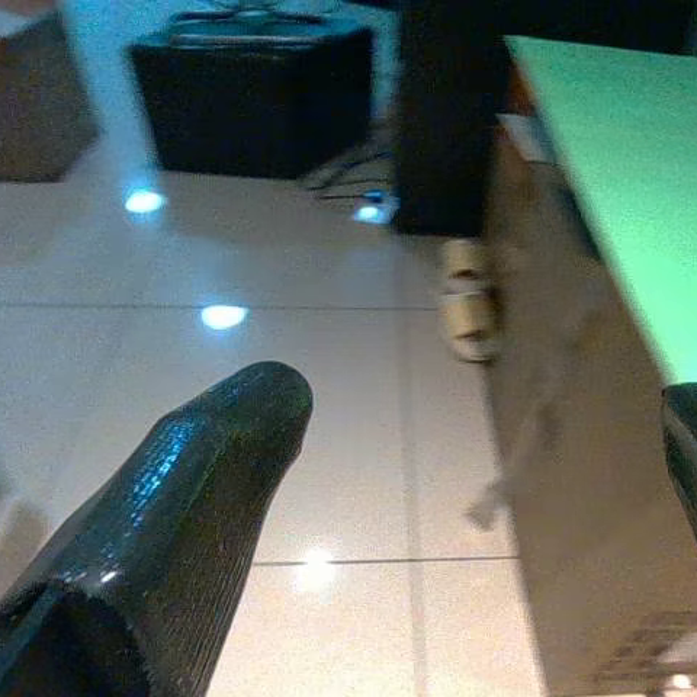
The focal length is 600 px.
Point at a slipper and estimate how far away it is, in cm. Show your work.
Pixel: (468, 312)
Opposite edges: (464, 294), (474, 360)
Span in the image = sqrt((474 - 464)^2 + (360 - 294)^2) = 67 px
Real span ≈ 13.1 cm
Distance = focal length * real span / span in the image = 600 * 13.1 / 67 = 117.3 cm
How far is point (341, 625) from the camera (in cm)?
78.5
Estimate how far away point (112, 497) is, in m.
0.065
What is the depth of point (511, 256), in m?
0.947
